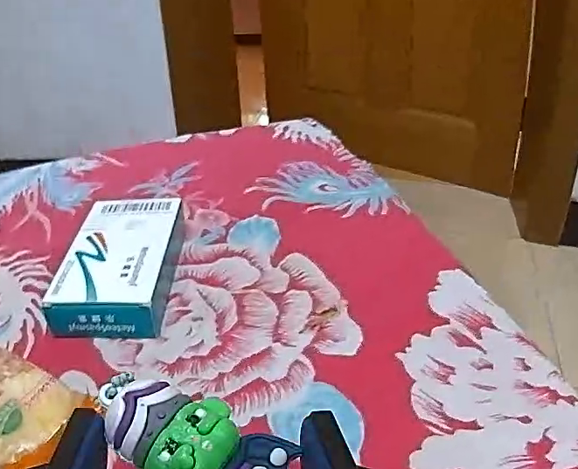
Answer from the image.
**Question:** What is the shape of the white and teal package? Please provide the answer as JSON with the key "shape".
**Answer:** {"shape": "rectangular"}

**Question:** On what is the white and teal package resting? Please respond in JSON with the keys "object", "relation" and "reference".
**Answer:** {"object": "white and teal package", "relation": "on", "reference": "red floral cloth"}

**Question:** How far does the camera sit from the spot at pixel (480, 120)?
**Answer:** about 139.3 cm

**Question:** If I drew a straight line from the spot at pixel (484, 335) to the green toy keychain near (193, 451), how long would it be?
**Answer:** about 15.4 cm

**Question:** Work out how far the spot at pixel (25, 382) is from the camera's viewpoint.
**Answer:** about 16.8 cm

**Question:** Which one is more in the foreground, the green toy keychain near (193, 451) or the spot at pixel (313, 279)?
**Answer:** the green toy keychain near (193, 451)

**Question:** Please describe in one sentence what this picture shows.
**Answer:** The picture shows a white and teal box, a green and purple toy figure held between dark gripper jaws, and part of a yellowish packet over a red floral cloth, with a brown wooden door in the background.

